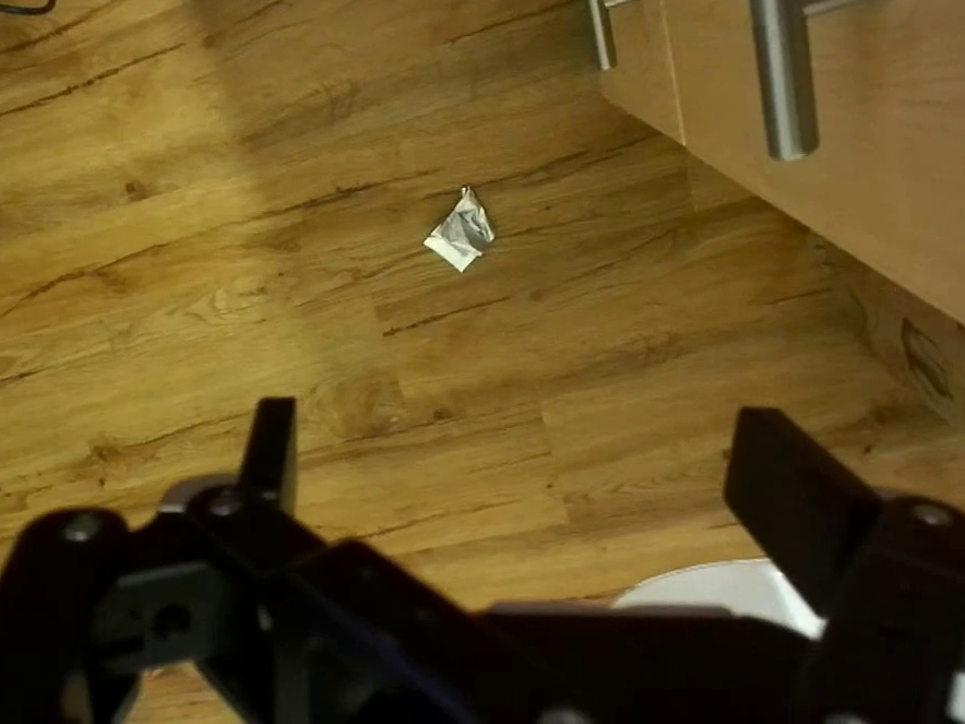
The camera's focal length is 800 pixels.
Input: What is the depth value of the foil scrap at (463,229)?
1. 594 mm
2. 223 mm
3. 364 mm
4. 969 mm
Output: 4.
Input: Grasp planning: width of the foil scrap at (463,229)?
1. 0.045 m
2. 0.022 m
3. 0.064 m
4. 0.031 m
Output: 3.
